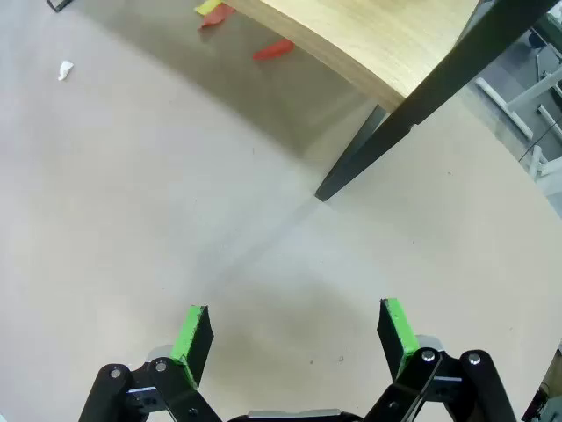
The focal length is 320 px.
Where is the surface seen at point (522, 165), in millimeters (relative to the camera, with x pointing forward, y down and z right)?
(1353, -291, 1320)

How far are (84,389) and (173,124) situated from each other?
0.256m

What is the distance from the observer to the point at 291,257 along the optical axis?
0.259m

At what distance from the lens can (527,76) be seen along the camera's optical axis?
1.461m

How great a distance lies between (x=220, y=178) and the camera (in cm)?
26.1

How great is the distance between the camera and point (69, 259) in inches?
9.21

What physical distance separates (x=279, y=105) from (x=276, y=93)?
0.013m

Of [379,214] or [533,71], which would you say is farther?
[533,71]

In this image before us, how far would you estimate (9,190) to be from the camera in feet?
0.763

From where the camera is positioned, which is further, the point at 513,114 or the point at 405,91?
the point at 513,114

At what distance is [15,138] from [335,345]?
37.7 centimetres

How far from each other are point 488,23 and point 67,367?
35.0 centimetres

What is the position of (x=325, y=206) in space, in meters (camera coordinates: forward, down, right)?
(0.268, -0.011, 0.038)

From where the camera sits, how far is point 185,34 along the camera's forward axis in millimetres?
278

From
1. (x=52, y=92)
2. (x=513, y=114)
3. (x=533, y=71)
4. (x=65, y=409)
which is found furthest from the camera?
(x=533, y=71)

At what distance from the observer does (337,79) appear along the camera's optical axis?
29.0 cm

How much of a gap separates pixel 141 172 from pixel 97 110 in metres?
0.085

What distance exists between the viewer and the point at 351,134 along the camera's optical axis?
282 mm

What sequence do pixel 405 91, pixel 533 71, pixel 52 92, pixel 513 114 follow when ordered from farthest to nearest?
pixel 533 71 > pixel 513 114 > pixel 52 92 > pixel 405 91

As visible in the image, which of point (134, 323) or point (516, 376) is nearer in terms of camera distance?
point (134, 323)

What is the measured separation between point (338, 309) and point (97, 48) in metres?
0.356

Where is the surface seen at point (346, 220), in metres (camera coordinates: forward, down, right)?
(0.269, 0.001, 0.056)

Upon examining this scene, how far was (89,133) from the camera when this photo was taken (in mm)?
252
